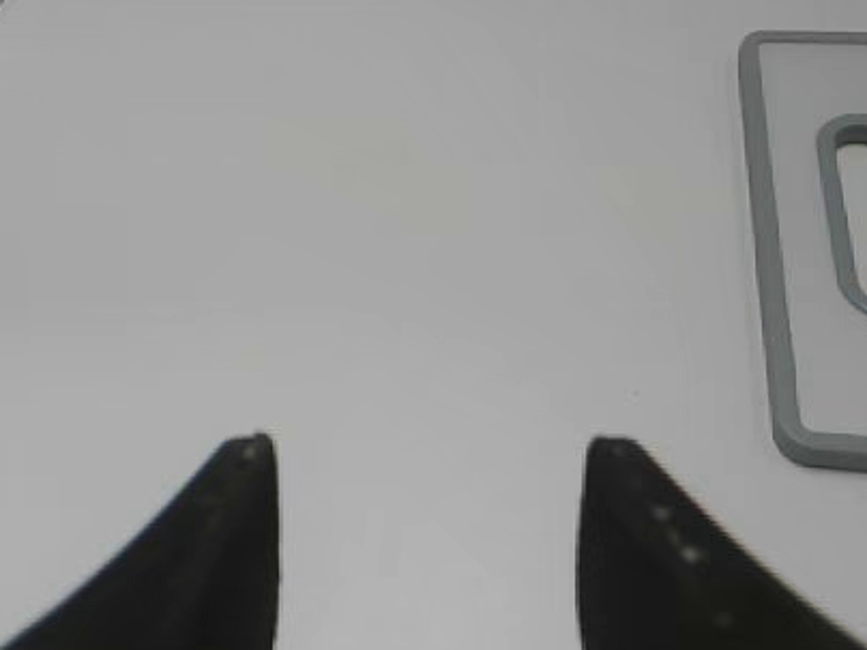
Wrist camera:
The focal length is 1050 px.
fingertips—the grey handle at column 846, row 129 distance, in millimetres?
Around 396 mm, I'd say.
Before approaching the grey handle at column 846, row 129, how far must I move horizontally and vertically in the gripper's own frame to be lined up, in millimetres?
It's 187 mm right and 45 mm down in the gripper's frame.
